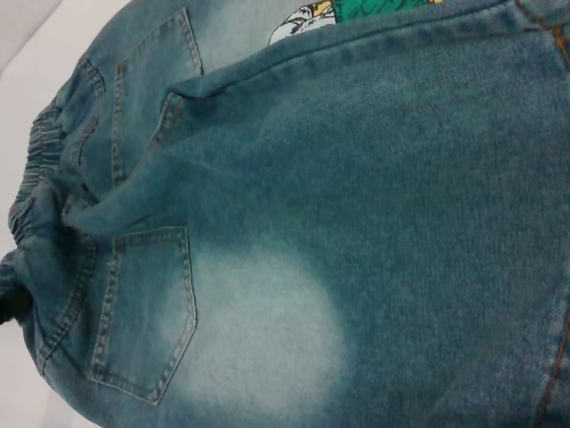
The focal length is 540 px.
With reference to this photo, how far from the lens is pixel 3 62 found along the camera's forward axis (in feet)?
2.63

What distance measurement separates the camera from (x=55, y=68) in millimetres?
640

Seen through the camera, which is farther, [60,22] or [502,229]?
[60,22]

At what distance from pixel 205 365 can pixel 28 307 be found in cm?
19.1

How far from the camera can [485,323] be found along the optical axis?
0.20 m

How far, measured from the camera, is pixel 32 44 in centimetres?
72.6

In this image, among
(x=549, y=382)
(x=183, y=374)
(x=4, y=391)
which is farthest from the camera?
(x=4, y=391)

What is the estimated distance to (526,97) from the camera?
0.20m

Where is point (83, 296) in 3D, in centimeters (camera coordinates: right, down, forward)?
(-16.5, 6.2, 42.6)

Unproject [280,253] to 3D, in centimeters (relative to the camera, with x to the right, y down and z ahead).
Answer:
(-0.7, 1.9, 28.5)

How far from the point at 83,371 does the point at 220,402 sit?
0.15m

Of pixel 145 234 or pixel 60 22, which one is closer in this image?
pixel 145 234

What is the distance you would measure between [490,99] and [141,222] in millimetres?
253

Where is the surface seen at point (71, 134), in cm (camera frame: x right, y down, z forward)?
(-20.7, -7.8, 50.8)

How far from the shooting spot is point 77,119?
51.1 cm

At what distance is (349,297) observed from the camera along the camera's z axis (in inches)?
9.81

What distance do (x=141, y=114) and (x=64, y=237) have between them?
4.56 inches

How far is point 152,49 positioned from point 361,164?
0.830 feet

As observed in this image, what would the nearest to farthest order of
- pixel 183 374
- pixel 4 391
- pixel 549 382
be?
pixel 549 382 < pixel 183 374 < pixel 4 391

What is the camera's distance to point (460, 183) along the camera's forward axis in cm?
21.4

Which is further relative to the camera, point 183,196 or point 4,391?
point 4,391

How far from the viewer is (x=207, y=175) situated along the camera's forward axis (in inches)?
12.59
